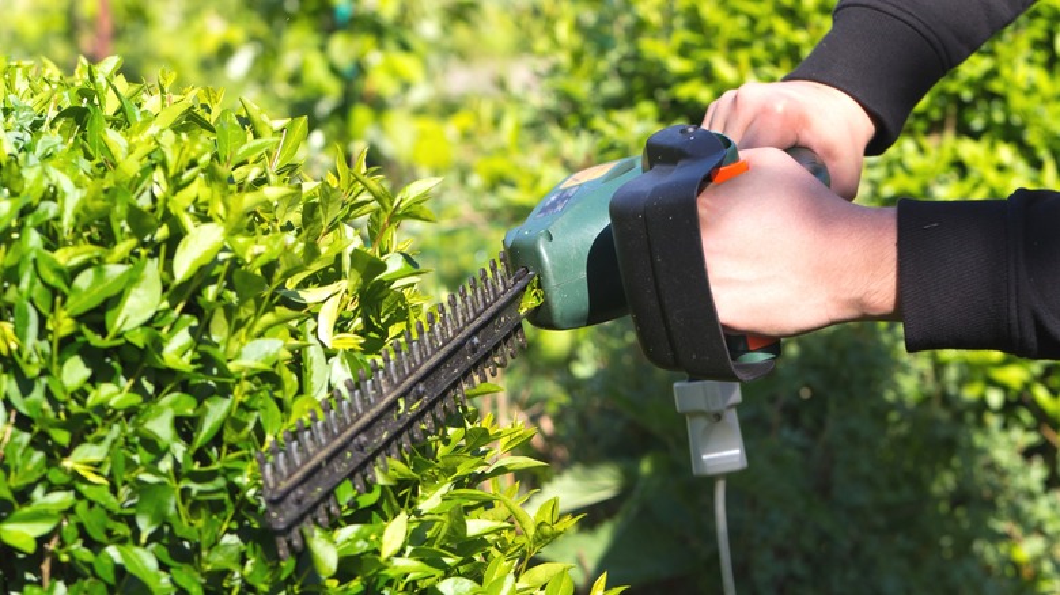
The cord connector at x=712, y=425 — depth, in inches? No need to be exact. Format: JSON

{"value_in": 48}

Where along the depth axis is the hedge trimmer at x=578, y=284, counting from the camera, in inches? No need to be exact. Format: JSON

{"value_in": 39}

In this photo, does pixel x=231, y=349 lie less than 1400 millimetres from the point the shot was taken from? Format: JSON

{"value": true}

